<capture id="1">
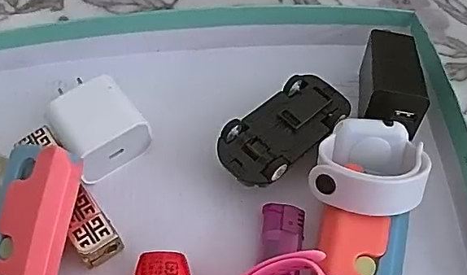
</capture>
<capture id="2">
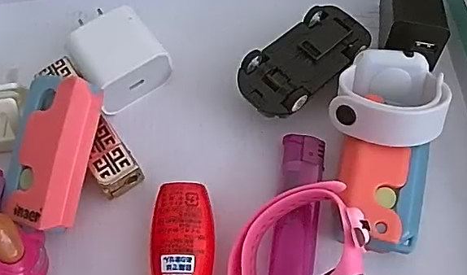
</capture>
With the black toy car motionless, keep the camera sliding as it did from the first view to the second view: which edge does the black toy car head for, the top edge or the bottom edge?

the top edge

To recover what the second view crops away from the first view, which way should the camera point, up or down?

up

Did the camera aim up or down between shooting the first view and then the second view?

down

